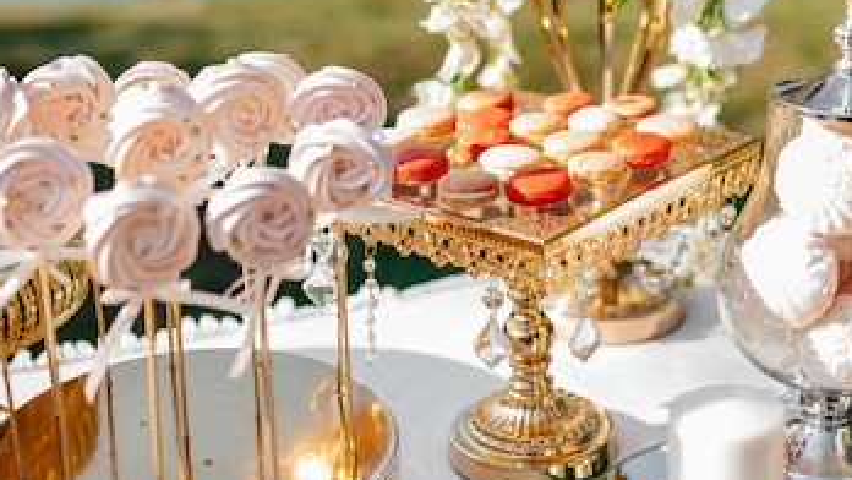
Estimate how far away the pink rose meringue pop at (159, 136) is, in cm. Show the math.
Opposite edges: (160, 83), (160, 182)
True size: about 6.6 cm
Size in the image = 182 - 83 = 99 px
Focal length: about 1390 px
Distance from the camera = focal length * true size / size in the image = 1390 * 6.6 / 99 = 92.7 cm
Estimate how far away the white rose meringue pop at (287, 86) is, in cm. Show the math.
Opposite edges: (243, 52), (287, 143)
True size: about 7.6 cm
Size in the image = sqrt((287 - 243)^2 + (143 - 52)^2) = 101 px
Distance from the camera = focal length * true size / size in the image = 1390 * 7.6 / 101 = 104.6 cm
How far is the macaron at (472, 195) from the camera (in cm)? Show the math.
Opposite edges: (435, 192), (501, 192)
True size: about 5.6 cm
Size in the image = 501 - 435 = 66 px
Distance from the camera = focal length * true size / size in the image = 1390 * 5.6 / 66 = 117.9 cm
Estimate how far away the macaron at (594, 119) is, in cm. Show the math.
Opposite edges: (566, 123), (621, 118)
True size: about 5.3 cm
Size in the image = sqrt((621 - 566)^2 + (123 - 118)^2) = 55 px
Distance from the camera = focal length * true size / size in the image = 1390 * 5.3 / 55 = 133.9 cm
